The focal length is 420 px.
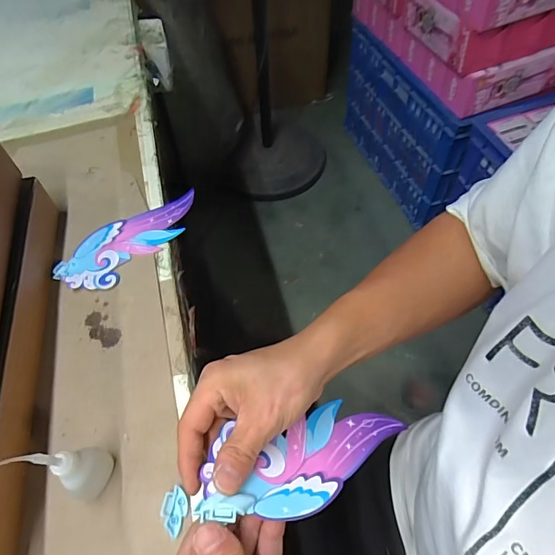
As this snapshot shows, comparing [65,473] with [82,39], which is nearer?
[65,473]

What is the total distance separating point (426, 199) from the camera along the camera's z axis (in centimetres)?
127.9

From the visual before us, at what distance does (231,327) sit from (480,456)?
898 mm

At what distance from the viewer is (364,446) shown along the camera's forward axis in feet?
1.071

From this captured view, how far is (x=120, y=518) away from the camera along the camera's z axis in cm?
31.9

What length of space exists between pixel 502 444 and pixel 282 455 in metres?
0.144

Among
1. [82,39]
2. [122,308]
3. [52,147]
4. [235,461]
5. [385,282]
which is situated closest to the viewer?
[235,461]

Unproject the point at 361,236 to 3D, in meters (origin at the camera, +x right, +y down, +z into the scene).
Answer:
(0.271, -0.133, 1.373)

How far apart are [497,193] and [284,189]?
1188 mm

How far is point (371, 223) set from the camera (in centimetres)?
140.5

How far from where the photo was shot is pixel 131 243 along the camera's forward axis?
1.516 feet

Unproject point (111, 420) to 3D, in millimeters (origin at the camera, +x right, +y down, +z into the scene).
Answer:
(-142, 123, 363)

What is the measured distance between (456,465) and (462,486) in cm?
1.4

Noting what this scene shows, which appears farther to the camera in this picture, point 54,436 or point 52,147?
point 52,147

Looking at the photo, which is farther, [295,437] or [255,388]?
[295,437]

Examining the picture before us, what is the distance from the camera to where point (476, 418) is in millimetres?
301

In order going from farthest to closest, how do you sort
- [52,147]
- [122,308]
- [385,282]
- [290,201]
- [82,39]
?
1. [290,201]
2. [82,39]
3. [52,147]
4. [122,308]
5. [385,282]

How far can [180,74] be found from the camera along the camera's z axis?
3.573 feet

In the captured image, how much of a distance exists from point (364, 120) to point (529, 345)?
1.418 m

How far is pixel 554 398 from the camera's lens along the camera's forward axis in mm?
234

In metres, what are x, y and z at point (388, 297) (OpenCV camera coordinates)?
(0.088, 0.016, 0.333)

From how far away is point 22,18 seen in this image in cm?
73.9

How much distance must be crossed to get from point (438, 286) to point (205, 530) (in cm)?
24.4
